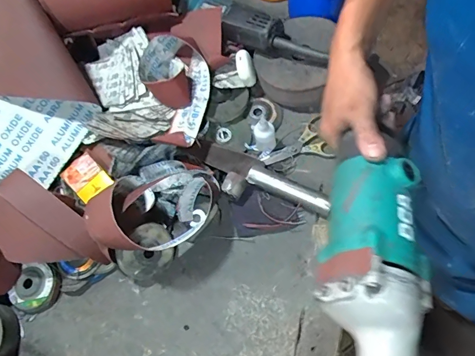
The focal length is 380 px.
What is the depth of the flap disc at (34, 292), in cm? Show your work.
Opposite edges: (8, 293), (60, 293)
True size ~ 7.9 cm
Apparent size = 60 - 8 = 52 px
Distance = focal length * true size / apparent size = 380 * 7.9 / 52 = 57.7 cm
